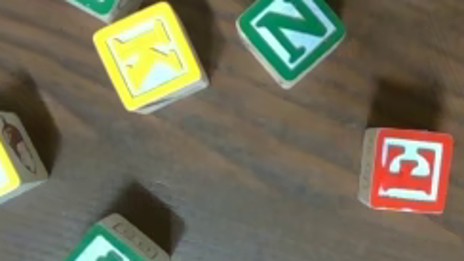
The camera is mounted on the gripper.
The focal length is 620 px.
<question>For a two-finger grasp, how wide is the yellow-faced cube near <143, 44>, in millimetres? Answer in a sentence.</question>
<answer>The real width of the yellow-faced cube near <143, 44> is roughly 31 mm.</answer>
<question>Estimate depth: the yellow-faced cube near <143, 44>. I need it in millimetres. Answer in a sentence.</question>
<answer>The yellow-faced cube near <143, 44> is at a depth of 220 mm.</answer>
